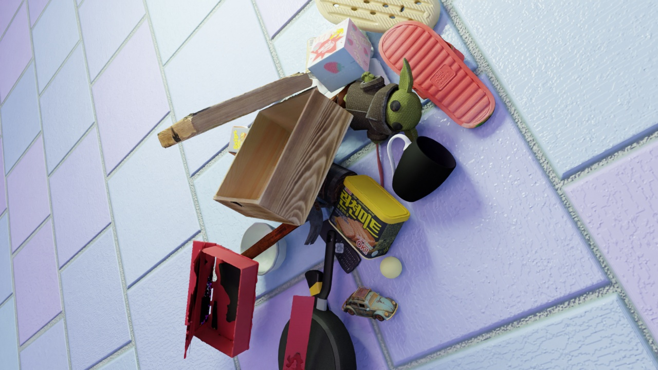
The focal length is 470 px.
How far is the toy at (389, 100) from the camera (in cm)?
86.5
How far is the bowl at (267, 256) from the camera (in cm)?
104.8
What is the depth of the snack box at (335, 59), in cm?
92.1
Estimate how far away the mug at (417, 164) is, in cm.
83.1
